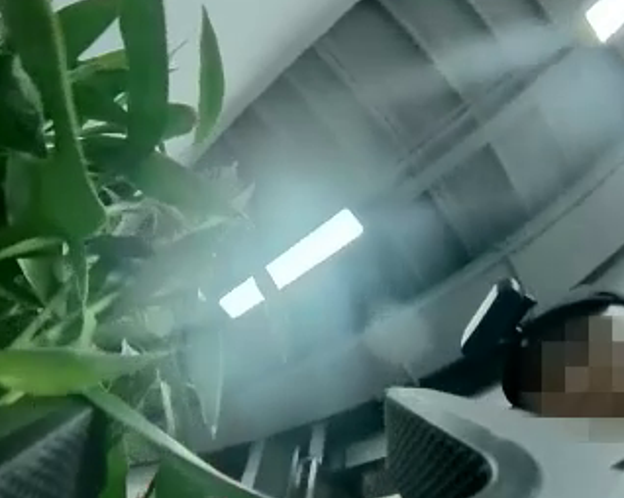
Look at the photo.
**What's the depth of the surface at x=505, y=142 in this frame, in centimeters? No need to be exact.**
185 cm

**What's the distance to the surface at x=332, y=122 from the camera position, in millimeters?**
1922 mm

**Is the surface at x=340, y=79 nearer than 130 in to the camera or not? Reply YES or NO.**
YES

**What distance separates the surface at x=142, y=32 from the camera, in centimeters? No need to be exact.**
14 cm

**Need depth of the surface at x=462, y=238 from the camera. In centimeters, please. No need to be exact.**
212 cm

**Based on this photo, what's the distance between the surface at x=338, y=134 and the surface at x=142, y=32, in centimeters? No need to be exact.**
194 cm

